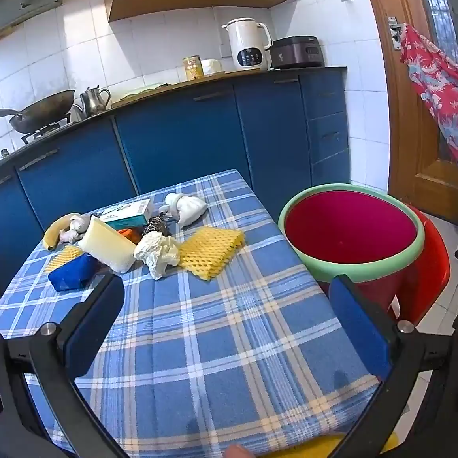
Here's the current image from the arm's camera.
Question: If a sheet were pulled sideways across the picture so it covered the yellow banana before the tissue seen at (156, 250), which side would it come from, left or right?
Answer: left

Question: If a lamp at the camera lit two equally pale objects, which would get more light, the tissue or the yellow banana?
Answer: the tissue

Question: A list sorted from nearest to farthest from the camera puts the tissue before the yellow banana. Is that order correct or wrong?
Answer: correct

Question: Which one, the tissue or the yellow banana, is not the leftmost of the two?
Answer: the tissue

